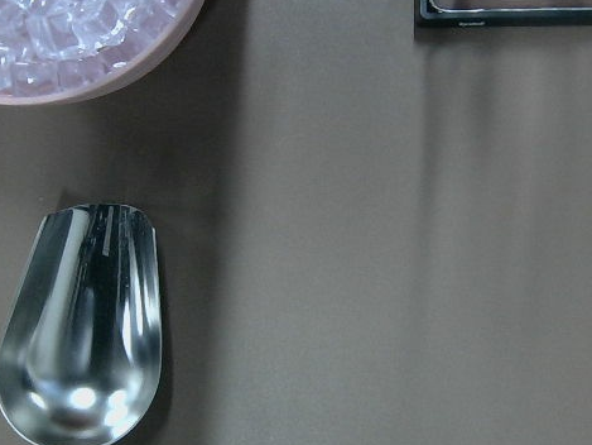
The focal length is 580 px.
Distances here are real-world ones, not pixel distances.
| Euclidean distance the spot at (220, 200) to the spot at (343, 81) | 0.110 metres |
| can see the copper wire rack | N |
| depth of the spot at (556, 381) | 0.372 metres |
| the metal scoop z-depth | 0.354 metres |
